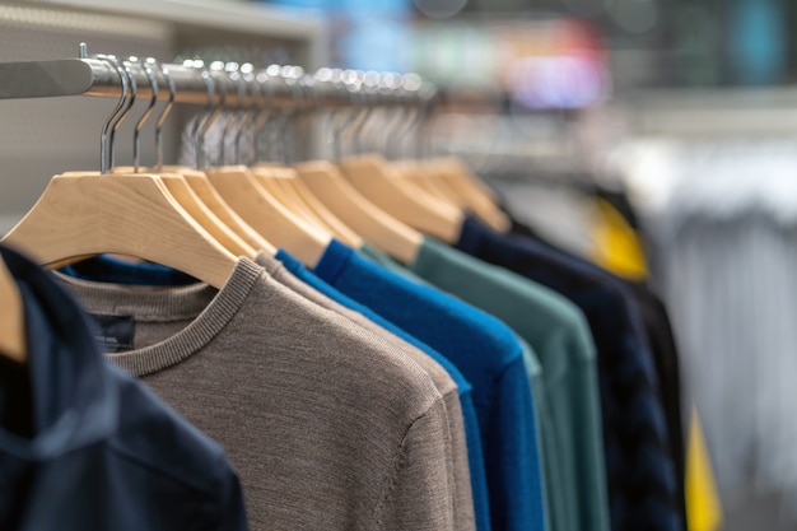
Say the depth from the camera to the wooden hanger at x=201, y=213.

145 cm

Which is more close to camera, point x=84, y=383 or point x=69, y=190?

point x=84, y=383

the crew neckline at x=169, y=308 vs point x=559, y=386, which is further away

point x=559, y=386

